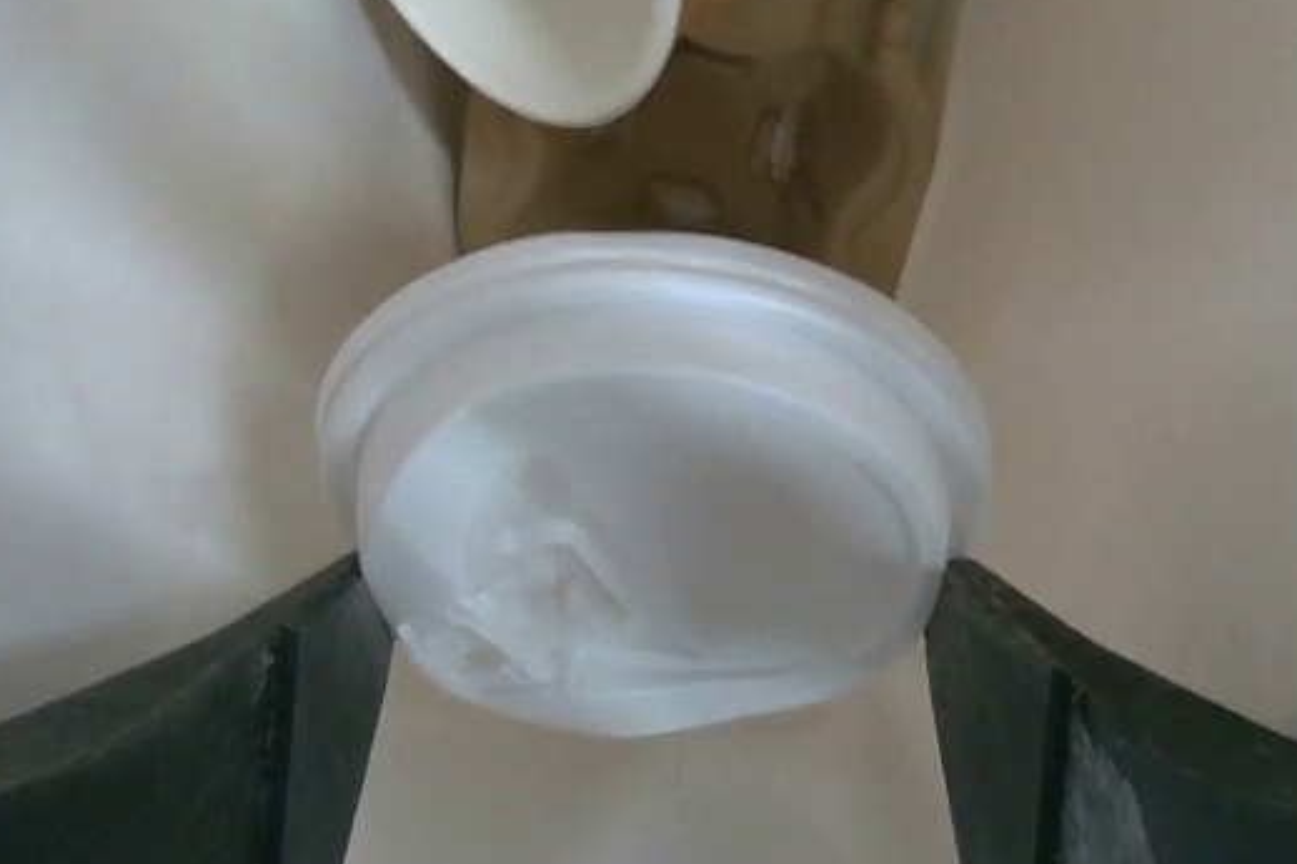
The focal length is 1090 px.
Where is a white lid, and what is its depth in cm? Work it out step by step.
Position in the image: (654, 449)
Edge pixels: (354, 533), (979, 411)
Size in the image = √((979 - 354)² + (533 - 411)²) = 637 px
Real size ≈ 7.7 cm
Distance from the camera = focal length · real size / size in the image = 1090 · 7.7 / 637 = 13.2 cm
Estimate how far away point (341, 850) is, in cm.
12.6
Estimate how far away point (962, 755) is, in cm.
12.6
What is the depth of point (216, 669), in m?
0.095
